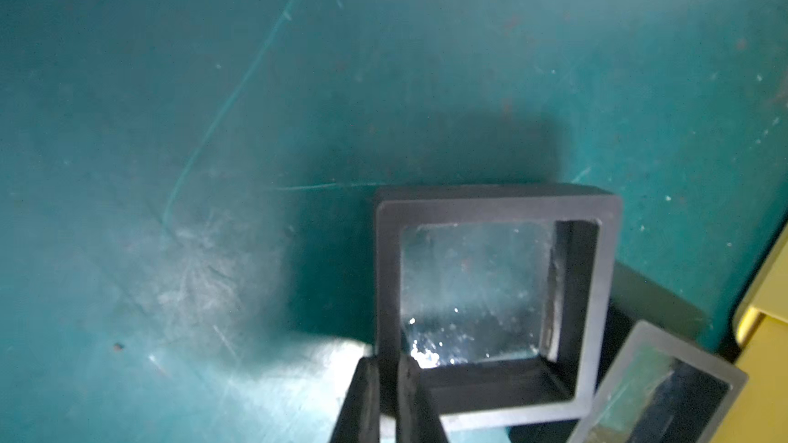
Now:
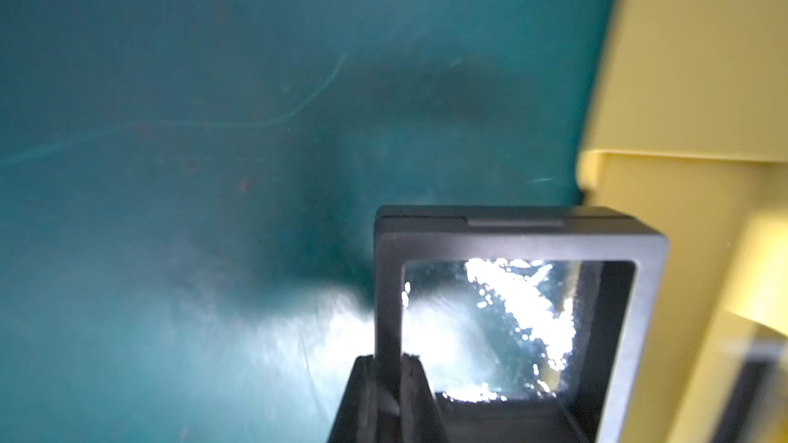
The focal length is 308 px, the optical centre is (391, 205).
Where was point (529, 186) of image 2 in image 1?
[693, 323]
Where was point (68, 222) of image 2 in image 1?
[304, 255]
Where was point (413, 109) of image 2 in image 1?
[628, 227]
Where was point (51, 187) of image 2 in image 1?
[303, 218]
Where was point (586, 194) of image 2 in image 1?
[741, 345]
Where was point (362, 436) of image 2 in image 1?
on the gripper
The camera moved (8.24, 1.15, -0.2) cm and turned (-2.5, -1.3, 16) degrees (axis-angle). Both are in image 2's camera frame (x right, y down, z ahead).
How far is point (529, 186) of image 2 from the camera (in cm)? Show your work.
In image 1: (693, 323)
Lens distortion: small
Without the rotation = (693, 323) rotated by (2.5, 1.3, -16) degrees = (723, 221)
Disparity in x = 723 - 529 = 194 px
Pixels from centre = 723 - 391 = 332 px
Depth = (focal length × move right - pixels from centre × move ahead) / disparity = (308 × 8.24 - 332 × (-0.2)) / 194 = (2537.92 - (-66.4)) / 194 = 2604.32 / 194 = 13.4 cm
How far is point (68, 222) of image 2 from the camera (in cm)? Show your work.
In image 1: (304, 255)
Lens distortion: small
Without the rotation = (304, 255) rotated by (2.5, 1.3, -16) degrees = (327, 262)
Disparity in x = 327 - 68 = 259 px
Pixels from centre = 327 - 391 = -64 px
Depth = (focal length × move right - pixels from centre × move ahead) / disparity = (308 × 8.24 - (-64) × (-0.2)) / 259 = (2537.92 - 12.8) / 259 = 2525.12 / 259 = 9.7 cm
